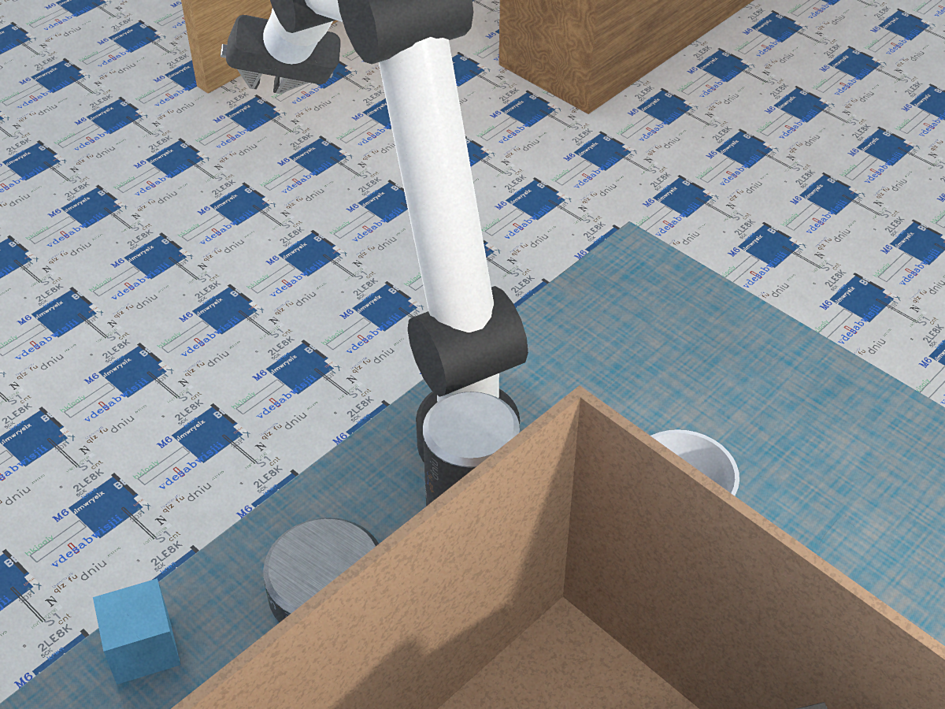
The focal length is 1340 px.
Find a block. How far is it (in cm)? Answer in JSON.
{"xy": [135, 631], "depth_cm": 88.9}
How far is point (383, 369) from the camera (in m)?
1.95
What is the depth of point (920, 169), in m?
2.25
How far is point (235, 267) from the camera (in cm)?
209.4
